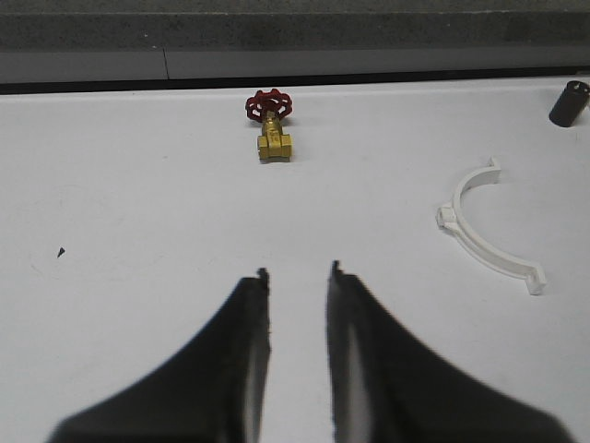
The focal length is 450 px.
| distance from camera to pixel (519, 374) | 34 cm. |
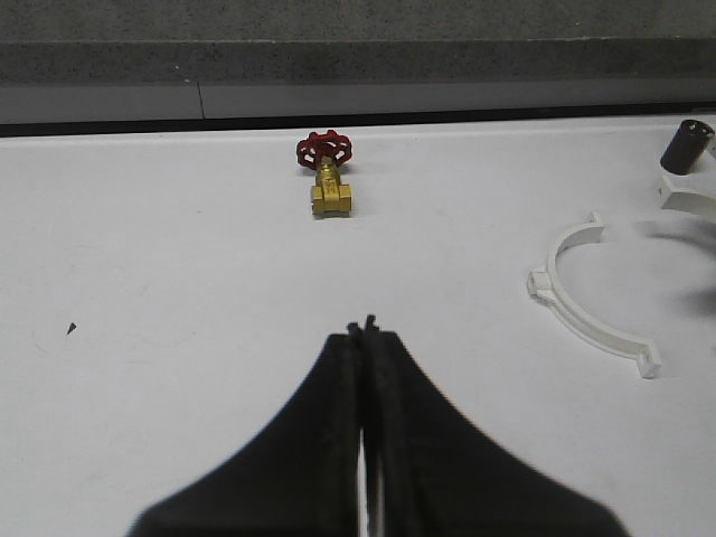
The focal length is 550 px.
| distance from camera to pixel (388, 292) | 43 cm. |
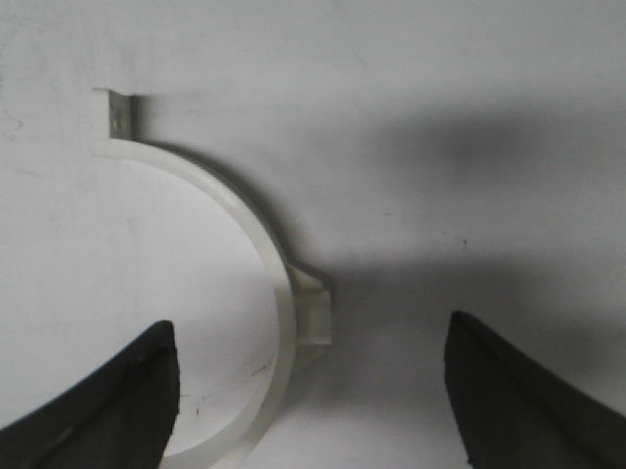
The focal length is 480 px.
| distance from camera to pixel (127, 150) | 15 cm. |
